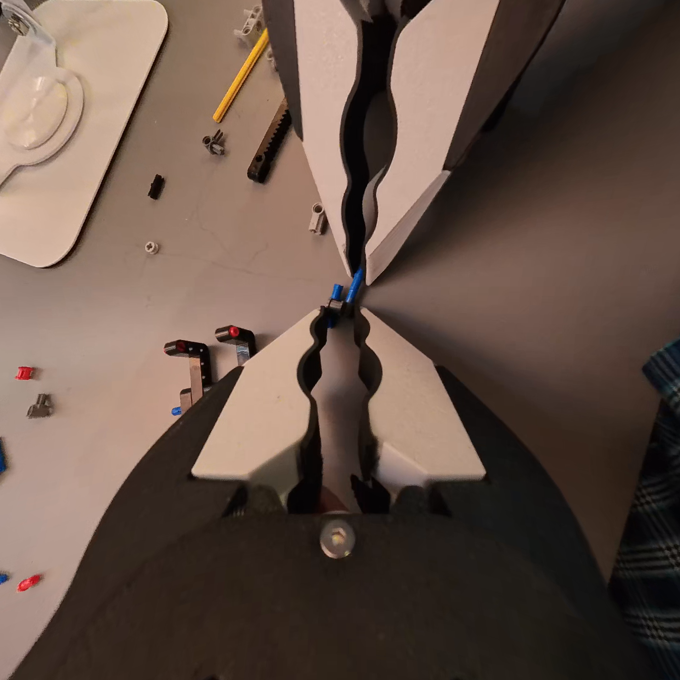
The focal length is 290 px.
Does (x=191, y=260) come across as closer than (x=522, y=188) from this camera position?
No

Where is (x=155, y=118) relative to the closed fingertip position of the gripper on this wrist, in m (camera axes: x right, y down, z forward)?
(-0.136, -0.148, 0.058)

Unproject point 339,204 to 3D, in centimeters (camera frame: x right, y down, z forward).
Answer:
(0.0, -5.9, 12.4)

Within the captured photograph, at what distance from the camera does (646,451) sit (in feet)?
0.397

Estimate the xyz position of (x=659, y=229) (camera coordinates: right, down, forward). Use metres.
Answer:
(0.144, -0.050, 0.128)

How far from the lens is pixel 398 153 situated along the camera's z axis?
3.98 inches

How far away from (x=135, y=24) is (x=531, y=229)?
1.087 feet

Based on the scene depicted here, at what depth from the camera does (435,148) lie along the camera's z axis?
3.75 inches

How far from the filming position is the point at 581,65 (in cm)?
14.7

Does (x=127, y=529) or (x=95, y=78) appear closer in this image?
(x=127, y=529)

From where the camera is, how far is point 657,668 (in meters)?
0.106

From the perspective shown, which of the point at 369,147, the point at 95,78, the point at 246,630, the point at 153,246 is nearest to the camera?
the point at 246,630

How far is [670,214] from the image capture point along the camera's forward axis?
128 millimetres

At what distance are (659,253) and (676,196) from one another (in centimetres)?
2.8

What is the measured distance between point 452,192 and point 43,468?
30.2 cm

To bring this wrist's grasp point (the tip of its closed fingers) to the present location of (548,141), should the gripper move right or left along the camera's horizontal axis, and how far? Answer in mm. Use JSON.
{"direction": "right", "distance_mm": 106}

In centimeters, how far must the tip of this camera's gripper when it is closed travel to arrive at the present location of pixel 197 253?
10.5

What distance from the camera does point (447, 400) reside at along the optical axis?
0.268 feet

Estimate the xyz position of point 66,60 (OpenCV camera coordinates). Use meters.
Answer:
(-0.226, -0.231, 0.236)

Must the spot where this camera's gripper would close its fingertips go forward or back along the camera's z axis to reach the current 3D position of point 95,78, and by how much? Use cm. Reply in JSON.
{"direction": "forward", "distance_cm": 7.4}

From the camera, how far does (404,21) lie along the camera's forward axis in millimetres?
82

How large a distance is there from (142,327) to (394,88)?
18.8 centimetres

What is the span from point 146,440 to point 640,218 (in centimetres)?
28.3

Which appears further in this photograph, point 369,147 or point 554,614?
point 369,147

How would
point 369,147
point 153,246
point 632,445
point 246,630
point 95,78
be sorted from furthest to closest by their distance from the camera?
point 95,78
point 153,246
point 369,147
point 632,445
point 246,630

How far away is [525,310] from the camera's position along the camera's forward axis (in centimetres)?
13.6

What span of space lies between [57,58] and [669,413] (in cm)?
47.4
